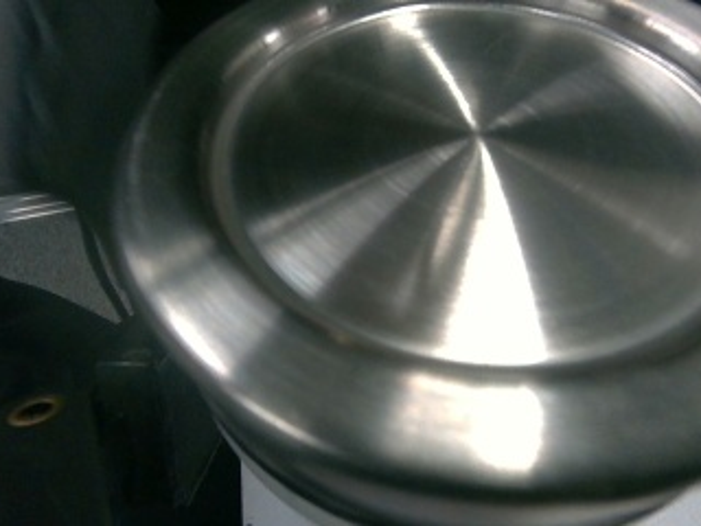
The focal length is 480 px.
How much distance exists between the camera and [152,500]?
80 millimetres

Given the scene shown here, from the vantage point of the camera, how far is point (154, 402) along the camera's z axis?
0.08 m

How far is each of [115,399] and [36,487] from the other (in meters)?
0.02

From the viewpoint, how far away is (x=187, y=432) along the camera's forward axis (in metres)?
0.08

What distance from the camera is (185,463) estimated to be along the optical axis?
0.269 ft

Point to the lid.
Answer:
(489, 220)

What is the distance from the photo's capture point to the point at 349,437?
0.185 feet

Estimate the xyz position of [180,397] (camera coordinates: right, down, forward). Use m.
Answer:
(-0.027, 0.022, 0.080)

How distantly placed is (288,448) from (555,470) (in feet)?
0.10

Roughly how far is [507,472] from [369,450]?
0.053 ft

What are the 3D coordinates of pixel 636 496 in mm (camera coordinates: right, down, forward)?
(34, 27, 53)

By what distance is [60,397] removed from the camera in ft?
0.24

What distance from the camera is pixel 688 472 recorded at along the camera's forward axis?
53mm

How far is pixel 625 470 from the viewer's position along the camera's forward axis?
5.3 centimetres
